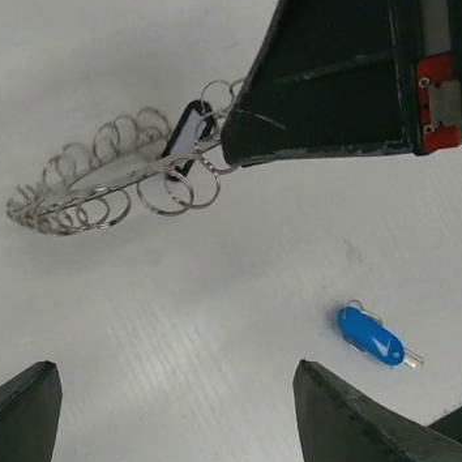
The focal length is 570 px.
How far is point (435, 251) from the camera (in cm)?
35.9
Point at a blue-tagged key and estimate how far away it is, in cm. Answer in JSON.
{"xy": [368, 337], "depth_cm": 33.2}
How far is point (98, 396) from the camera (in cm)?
31.6
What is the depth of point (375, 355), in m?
0.334
